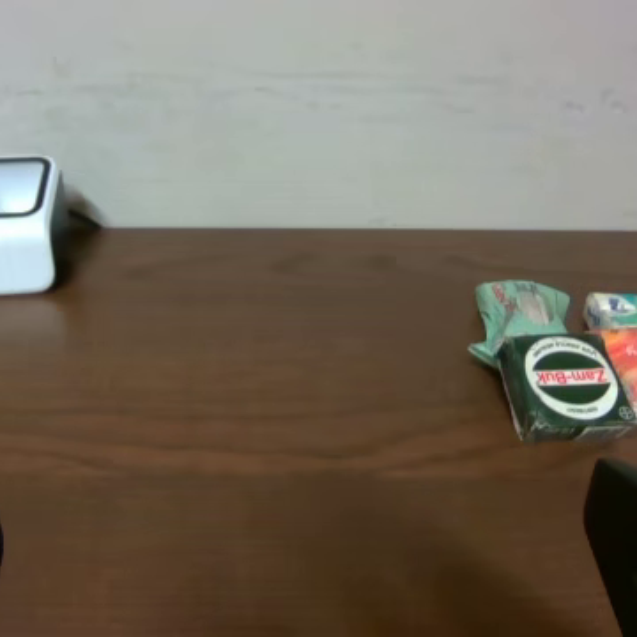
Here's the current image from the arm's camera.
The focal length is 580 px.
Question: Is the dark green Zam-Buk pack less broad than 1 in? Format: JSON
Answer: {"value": false}

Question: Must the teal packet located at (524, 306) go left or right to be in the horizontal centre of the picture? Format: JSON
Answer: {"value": "left"}

